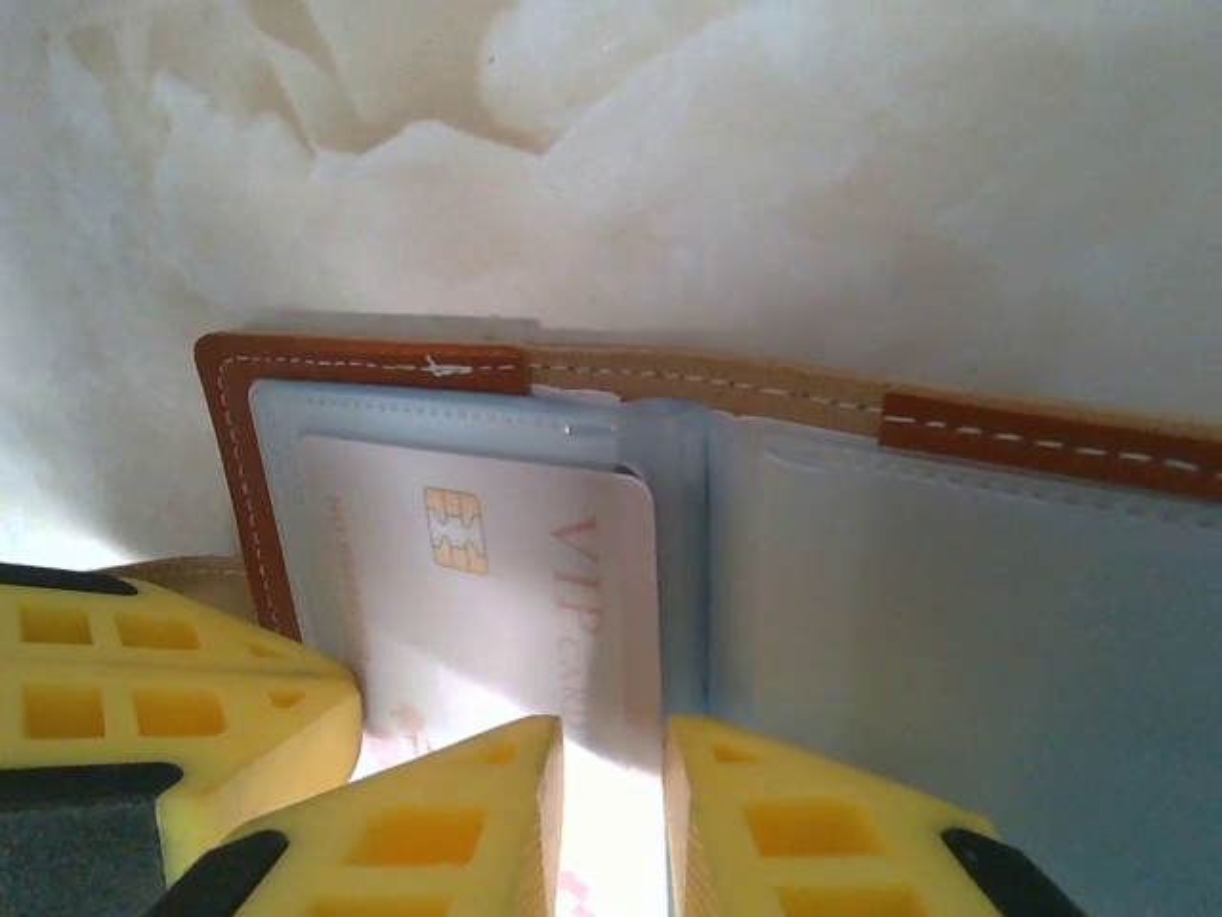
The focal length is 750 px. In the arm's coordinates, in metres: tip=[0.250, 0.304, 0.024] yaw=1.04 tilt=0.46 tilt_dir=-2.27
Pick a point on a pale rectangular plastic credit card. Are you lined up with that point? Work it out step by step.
Pale rectangular plastic credit card: pixel (516, 574)
Spot straight below the gripper: (617, 748)
Error right in the picture ≈ -0.014 m
Error up in the picture ≈ 0.021 m
Picture right, in the arm's axes = (cos(yaw), sin(yaw)) = (cos(1.04), sin(1.04)) = (0.506, 0.862)
Picture up, in the arm's axes = (-sin(yaw), cos(yaw)) = (-0.862, 0.506)
Move = error right * picture right + error up * picture up = -0.014 * (0.506, 0.862) + 0.021 * (-0.862, 0.506) = (-0.025, -0.001) m
Target = tip + move = (0.250, 0.304) + (-0.025, -0.001) = (0.225, 0.303) m
Length of the move = sqrt((-0.025)^2 + (-0.001)^2) = 0.025 m
Lined up (within 0.02 m)? 0.025 >= 0.02, so no
